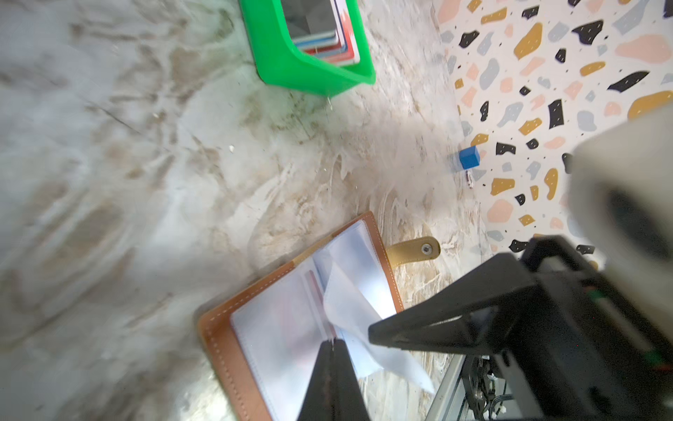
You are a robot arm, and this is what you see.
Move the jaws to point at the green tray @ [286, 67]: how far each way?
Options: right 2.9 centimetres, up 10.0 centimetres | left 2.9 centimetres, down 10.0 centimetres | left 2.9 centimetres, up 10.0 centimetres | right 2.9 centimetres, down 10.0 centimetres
left 2.9 centimetres, up 10.0 centimetres

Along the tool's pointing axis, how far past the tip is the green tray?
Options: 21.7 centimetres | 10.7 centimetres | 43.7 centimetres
10.7 centimetres

